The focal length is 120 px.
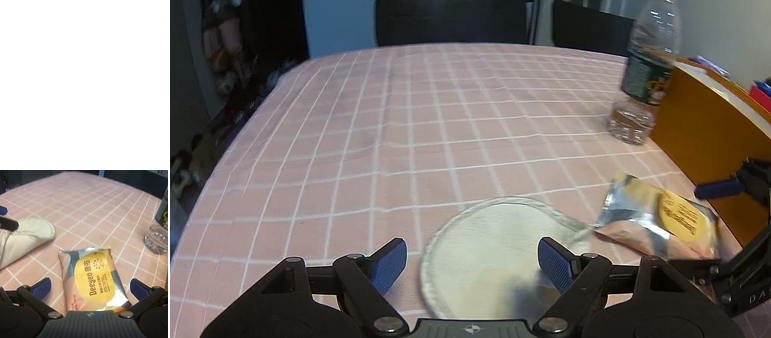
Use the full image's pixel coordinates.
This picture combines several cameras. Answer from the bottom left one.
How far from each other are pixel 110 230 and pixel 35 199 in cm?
26.6

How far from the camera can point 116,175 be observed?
59.8 centimetres

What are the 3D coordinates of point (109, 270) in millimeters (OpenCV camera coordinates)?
(33, 22, 156)

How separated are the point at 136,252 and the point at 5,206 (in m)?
0.403

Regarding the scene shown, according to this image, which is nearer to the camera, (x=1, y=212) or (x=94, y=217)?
(x=1, y=212)

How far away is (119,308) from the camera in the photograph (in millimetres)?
130

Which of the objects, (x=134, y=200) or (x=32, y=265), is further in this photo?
(x=134, y=200)

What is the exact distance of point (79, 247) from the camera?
0.226 metres

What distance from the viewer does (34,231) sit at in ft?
0.727

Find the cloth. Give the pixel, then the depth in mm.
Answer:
(23,241), 189 mm

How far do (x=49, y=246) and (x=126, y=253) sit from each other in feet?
0.476

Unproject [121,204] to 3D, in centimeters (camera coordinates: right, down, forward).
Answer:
(12.5, -16.7, 37.7)

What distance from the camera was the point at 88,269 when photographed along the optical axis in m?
0.158

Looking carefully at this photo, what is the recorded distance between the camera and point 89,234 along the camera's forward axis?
0.833ft

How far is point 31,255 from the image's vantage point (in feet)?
0.674

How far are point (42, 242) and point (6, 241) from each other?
6.6cm

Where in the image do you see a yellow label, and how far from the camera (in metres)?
[93, 275], 0.154 metres

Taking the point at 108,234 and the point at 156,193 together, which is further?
the point at 156,193

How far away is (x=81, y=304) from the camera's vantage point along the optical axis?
136 millimetres
